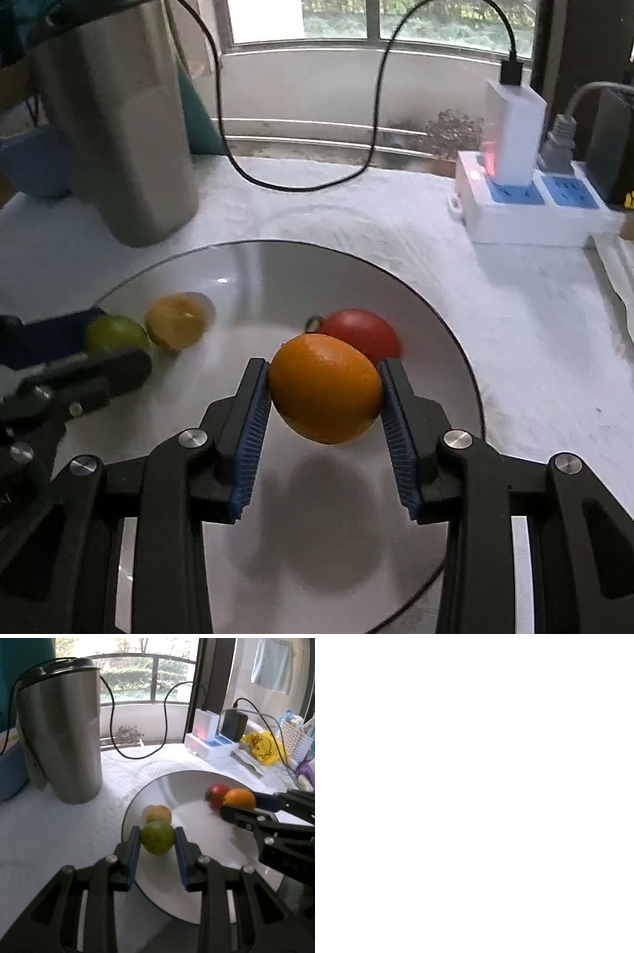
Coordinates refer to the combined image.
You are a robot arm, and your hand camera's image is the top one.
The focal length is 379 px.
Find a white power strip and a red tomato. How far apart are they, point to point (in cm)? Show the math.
White power strip: at (523, 211), depth ~ 19.6 cm
Red tomato: at (364, 331), depth ~ 13.8 cm
Offset across the image ~ 11.5 cm
Depth offset = 19.6 - 13.8 = 5.8 cm
Straight-line distance = sqrt(offset across the image**2 + depth offset**2) = sqrt(11.5**2 + 5.8**2) = 12.9 cm
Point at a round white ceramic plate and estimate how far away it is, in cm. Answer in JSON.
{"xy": [450, 359], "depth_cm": 12.8}
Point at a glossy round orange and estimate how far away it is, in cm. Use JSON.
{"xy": [325, 389], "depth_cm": 10.0}
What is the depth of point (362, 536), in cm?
10.3
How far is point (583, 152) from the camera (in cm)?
22.4
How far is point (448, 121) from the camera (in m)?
1.442
